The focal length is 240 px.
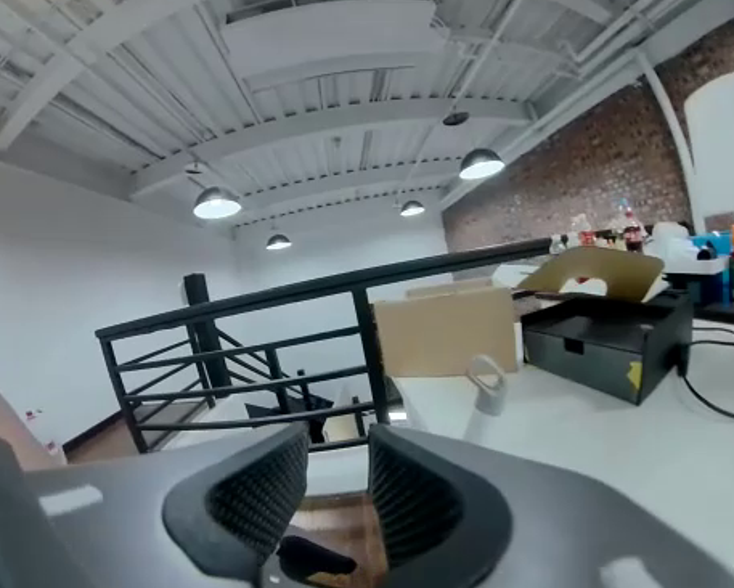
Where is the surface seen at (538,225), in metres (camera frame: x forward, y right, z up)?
(3.360, 2.677, 1.066)

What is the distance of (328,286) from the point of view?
0.97m

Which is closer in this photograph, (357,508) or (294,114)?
(357,508)

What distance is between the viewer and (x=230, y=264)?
213.61 inches

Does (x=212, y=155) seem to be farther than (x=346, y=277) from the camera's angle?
Yes

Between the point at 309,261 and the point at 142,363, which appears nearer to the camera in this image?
the point at 142,363

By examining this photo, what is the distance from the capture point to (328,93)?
2.25 m

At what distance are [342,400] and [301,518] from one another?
157.69 inches

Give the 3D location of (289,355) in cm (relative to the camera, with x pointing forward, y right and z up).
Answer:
(607.3, -202.7, -163.9)

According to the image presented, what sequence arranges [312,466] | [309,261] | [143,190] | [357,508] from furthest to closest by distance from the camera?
[309,261], [143,190], [312,466], [357,508]

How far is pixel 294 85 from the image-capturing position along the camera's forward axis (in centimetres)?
200.3

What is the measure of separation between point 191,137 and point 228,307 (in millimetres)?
2738

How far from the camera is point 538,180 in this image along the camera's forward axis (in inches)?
122.71

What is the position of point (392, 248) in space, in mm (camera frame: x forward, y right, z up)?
(6399, 686, 1214)

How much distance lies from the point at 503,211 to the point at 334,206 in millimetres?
4016

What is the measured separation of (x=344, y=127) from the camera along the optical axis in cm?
250.8

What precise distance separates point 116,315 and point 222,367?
1610mm

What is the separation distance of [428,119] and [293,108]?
63.08 inches

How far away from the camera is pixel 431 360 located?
1.294ft

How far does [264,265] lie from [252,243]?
698 mm

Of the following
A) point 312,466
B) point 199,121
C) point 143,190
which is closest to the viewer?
point 312,466

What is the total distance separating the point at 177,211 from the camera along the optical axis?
344.0 cm

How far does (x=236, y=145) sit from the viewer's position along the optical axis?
237.8cm
